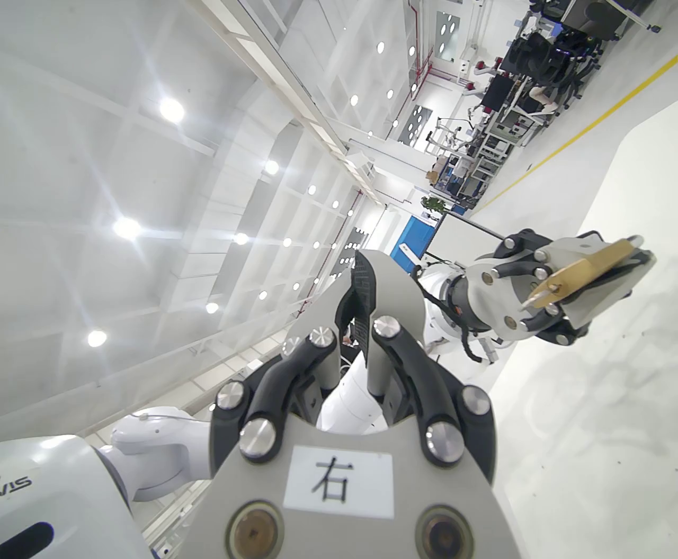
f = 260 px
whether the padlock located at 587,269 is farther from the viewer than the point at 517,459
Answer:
No
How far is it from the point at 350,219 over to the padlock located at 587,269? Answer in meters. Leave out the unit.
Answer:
7.202
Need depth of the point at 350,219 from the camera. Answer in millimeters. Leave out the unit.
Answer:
7197
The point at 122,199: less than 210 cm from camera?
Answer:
No
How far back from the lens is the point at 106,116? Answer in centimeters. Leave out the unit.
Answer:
242.1
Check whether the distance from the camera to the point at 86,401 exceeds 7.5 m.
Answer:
No
